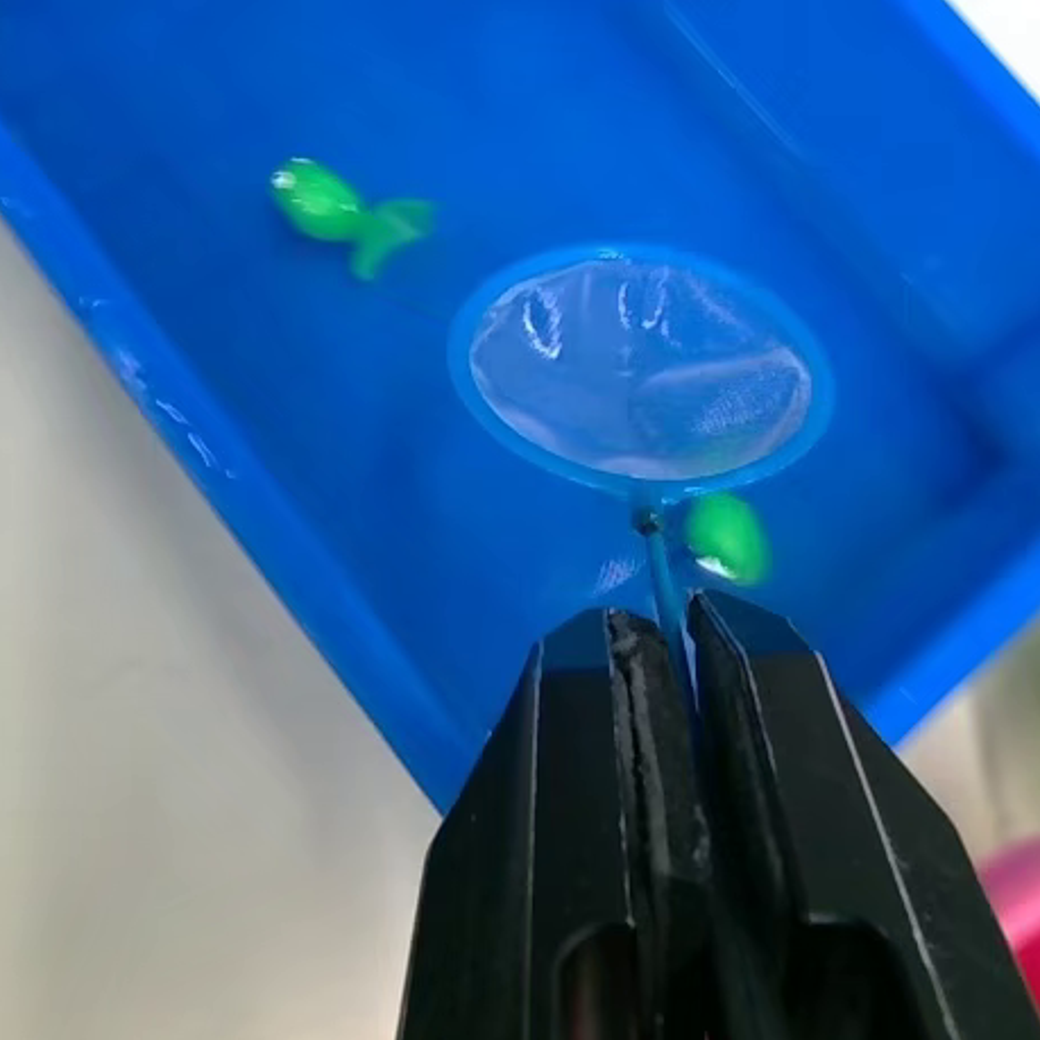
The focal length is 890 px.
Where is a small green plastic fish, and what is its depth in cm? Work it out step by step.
Location: (316, 200)
Opposite edges: (274, 198), (404, 244)
Apparent span = √((404 − 274)² + (244 − 198)²) = 138 px
Actual span ≈ 3.3 cm
Depth = focal length × actual span / apparent span = 890 × 3.3 / 138 = 21.3 cm
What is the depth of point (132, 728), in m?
0.208
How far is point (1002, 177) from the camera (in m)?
0.222
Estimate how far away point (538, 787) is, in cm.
6.4
